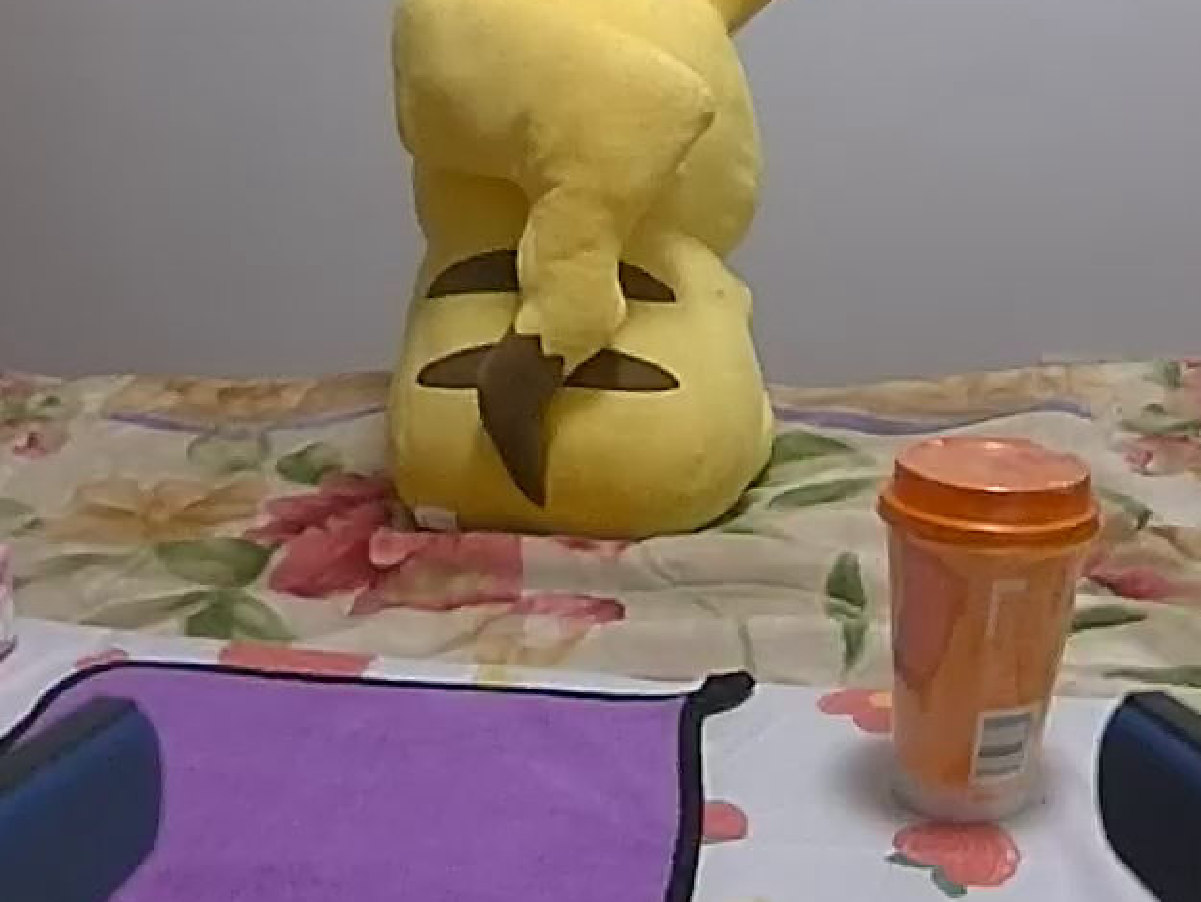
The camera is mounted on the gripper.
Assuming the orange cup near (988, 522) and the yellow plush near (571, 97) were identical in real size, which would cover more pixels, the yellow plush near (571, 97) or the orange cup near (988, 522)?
The orange cup.
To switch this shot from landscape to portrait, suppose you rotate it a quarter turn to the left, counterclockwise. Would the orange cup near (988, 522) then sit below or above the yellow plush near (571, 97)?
Above.
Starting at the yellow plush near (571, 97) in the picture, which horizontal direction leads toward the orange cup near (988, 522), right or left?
Right.
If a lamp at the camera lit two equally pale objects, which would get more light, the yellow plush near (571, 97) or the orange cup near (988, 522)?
The orange cup.
